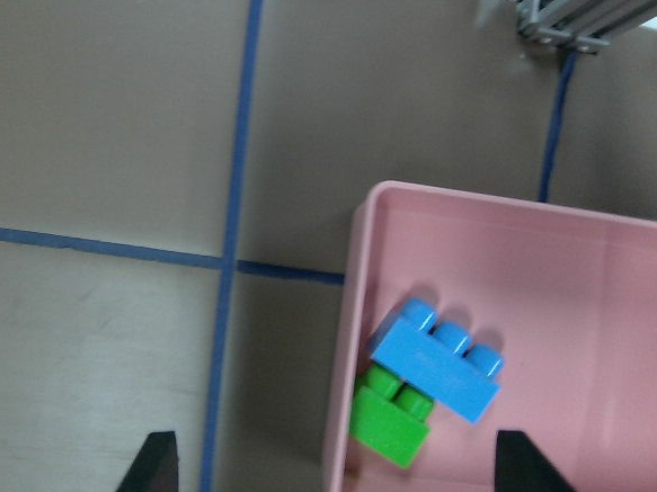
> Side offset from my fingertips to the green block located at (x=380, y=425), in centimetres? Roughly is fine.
right by 5 centimetres
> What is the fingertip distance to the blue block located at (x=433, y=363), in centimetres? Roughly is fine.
25 centimetres
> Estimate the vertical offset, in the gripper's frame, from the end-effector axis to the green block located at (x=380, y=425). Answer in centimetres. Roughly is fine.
down by 10 centimetres
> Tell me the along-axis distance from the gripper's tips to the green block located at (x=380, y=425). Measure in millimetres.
222 millimetres
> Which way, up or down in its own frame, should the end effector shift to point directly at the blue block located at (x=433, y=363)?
down
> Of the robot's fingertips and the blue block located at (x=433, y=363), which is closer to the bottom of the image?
the robot's fingertips
